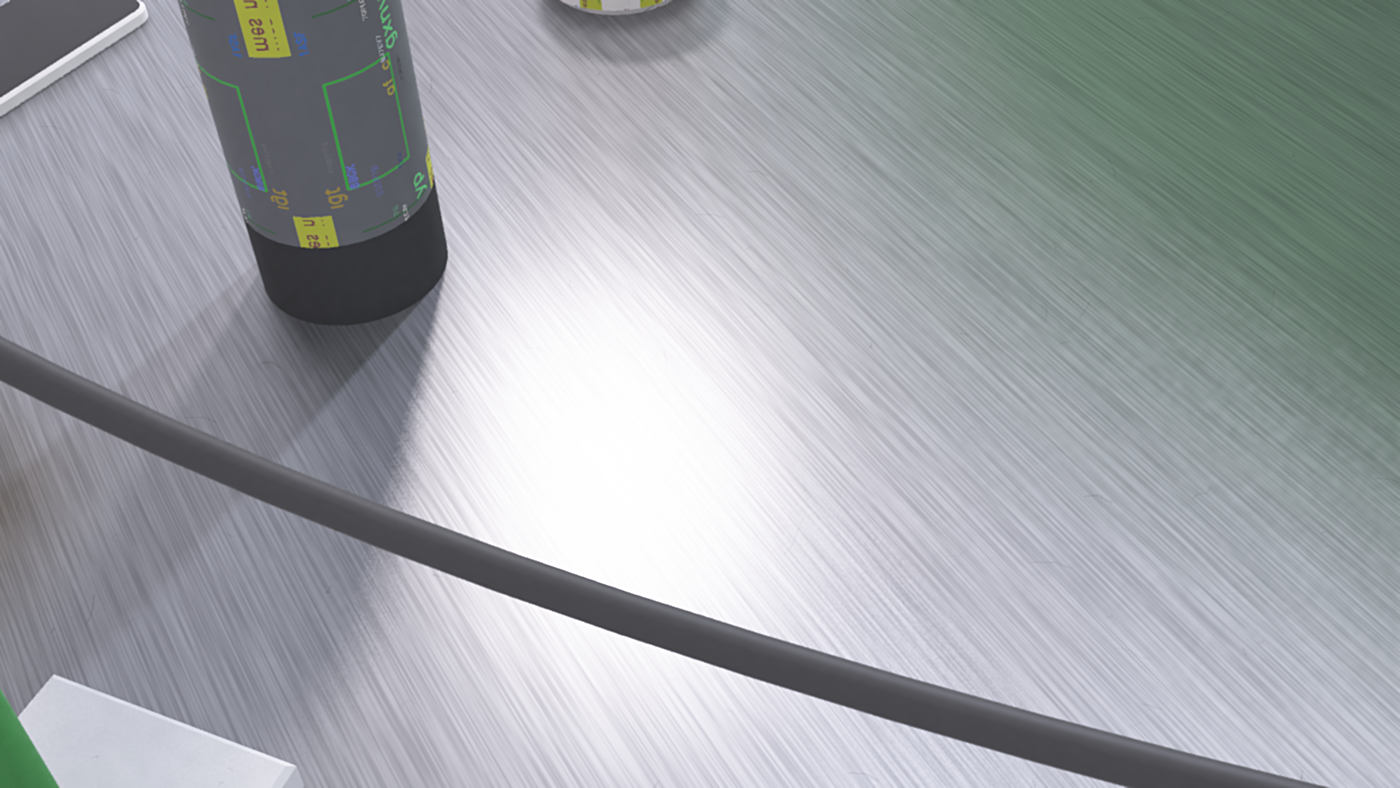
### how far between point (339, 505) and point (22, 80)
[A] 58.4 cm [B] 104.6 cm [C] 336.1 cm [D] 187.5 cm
[A]

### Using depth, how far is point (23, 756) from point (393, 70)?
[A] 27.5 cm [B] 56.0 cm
[A]

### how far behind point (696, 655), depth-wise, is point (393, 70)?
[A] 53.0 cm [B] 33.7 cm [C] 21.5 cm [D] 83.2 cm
[B]

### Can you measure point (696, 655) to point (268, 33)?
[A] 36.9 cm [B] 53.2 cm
[A]

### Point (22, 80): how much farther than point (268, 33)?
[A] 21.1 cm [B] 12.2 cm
[A]

